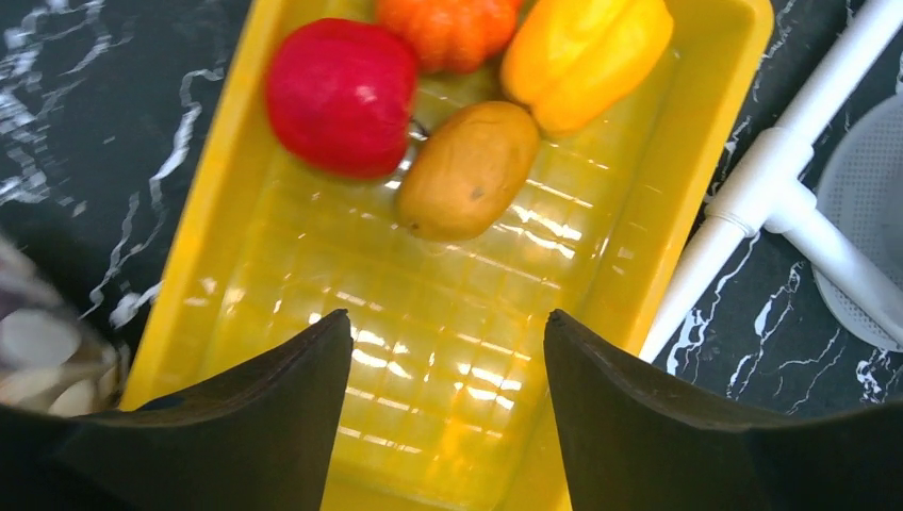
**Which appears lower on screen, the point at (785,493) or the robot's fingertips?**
In the 2D image, the point at (785,493) appears lower than the robot's fingertips.

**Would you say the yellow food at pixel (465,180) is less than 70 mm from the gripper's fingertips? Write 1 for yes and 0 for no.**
0

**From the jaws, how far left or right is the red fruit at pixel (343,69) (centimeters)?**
I'd say 3.9 cm left.

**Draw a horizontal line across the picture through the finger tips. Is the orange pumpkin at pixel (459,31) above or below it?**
In the picture, the orange pumpkin at pixel (459,31) is above the finger tips.

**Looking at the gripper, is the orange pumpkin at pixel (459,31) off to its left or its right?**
Right!

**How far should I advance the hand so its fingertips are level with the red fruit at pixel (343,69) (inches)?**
Approximately 4.5 in.

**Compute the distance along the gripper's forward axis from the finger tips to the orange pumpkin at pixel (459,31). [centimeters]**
Something like 15.6 cm.

